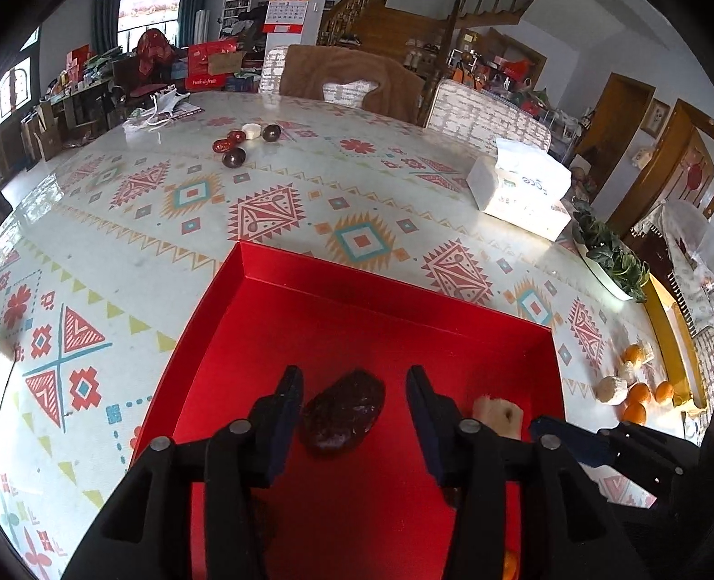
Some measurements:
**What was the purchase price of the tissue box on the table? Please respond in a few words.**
Cannot be determined from the photo.

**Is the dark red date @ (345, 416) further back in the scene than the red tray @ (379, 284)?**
No

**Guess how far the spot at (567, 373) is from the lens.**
19.8 cm

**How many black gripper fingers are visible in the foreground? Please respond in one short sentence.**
Two black gripper fingers are visible in the foreground.

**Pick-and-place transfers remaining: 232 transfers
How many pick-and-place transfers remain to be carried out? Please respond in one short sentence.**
There are 232 transfers remaining.

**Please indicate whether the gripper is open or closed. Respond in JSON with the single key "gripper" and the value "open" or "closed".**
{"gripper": "open"}

